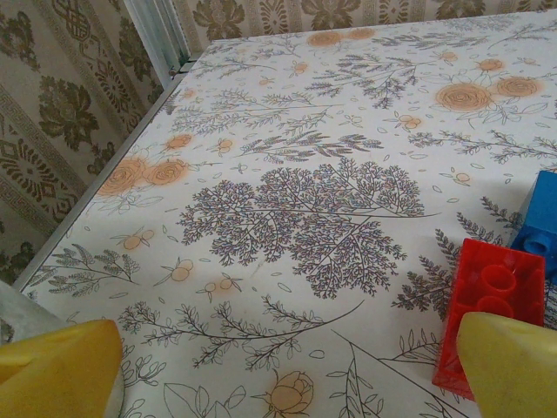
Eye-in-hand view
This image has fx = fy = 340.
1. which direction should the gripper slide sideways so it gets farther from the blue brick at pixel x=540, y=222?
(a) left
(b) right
(a)
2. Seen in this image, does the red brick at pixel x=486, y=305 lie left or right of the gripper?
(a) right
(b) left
(a)
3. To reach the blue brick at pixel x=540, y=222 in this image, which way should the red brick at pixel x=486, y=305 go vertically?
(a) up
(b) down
(a)
